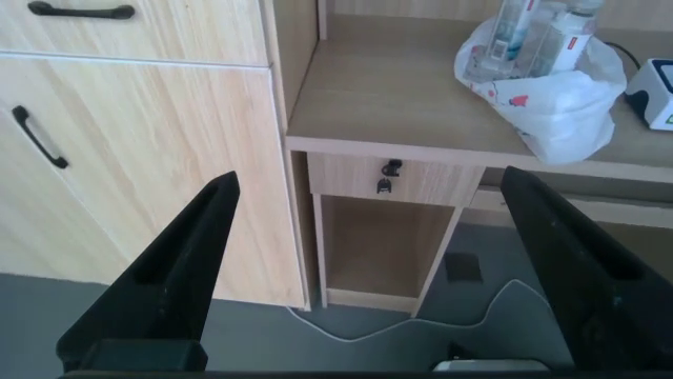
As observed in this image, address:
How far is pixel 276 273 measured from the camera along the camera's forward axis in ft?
2.559

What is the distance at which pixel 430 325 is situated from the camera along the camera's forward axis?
945 mm

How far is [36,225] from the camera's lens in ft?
2.370

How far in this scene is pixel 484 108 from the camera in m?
0.543

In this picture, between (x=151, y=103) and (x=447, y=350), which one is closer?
(x=151, y=103)

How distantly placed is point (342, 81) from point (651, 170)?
464 mm

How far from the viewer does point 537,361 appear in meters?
0.865

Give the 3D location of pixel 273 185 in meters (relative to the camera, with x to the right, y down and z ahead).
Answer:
(-0.098, -0.017, 0.573)

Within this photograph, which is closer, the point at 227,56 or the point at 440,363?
the point at 227,56

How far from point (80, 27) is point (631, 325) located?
534 mm

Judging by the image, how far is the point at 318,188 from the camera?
23.20 inches

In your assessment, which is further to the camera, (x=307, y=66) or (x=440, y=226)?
(x=440, y=226)

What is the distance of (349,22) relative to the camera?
28.19 inches

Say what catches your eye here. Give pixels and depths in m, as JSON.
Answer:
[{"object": "bag", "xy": [547, 85], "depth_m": 0.435}]

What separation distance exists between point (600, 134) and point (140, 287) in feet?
1.867

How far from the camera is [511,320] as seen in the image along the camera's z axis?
94.7cm

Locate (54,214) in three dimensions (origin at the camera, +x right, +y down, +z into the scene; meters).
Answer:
(-0.551, 0.035, 0.686)

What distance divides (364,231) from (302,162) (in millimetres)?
450
